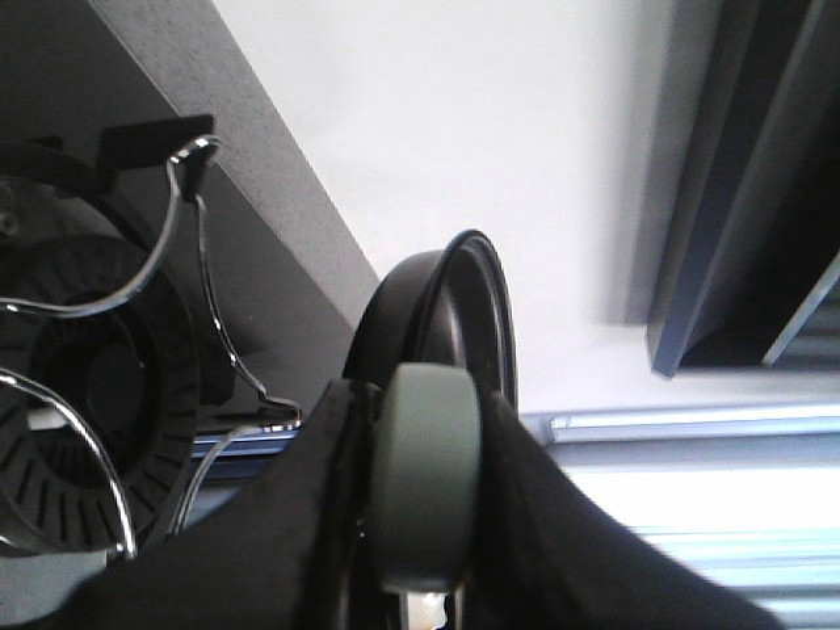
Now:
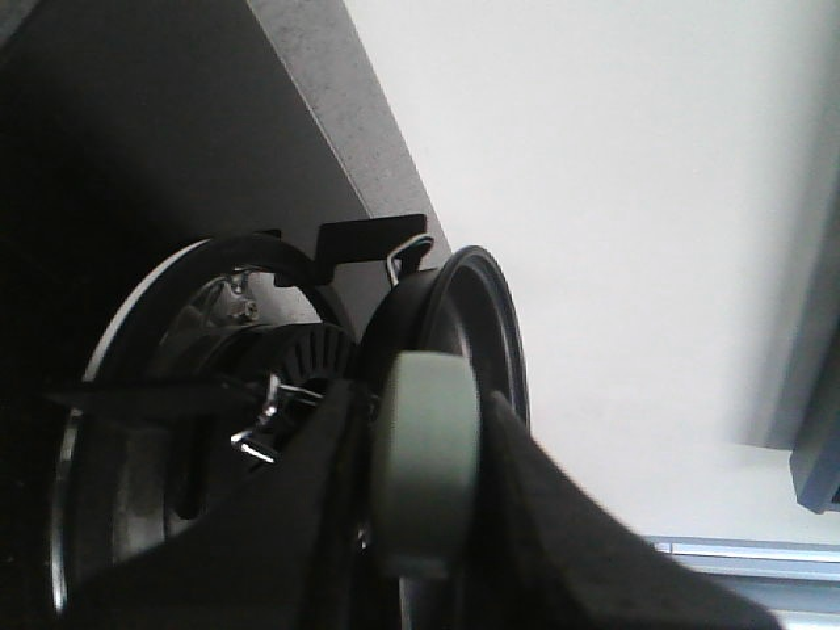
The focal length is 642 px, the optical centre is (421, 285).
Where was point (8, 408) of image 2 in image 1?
out of view
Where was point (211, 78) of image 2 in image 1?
out of view
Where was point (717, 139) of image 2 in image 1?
[548, 24]
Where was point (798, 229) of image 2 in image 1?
[633, 115]
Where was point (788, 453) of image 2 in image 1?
[643, 329]
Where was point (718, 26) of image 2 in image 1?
out of view
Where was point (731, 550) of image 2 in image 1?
[602, 419]
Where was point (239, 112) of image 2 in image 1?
out of view
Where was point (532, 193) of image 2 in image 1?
[376, 86]
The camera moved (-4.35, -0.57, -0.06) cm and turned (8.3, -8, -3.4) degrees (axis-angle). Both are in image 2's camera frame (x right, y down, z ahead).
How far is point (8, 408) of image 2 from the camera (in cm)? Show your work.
Same point in image 1: out of view, so can't triangulate
Depth by eye ≈ 15.8 cm
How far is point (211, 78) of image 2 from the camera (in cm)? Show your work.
Same point in image 1: out of view, so can't triangulate
Depth by eye ≈ 25.3 cm
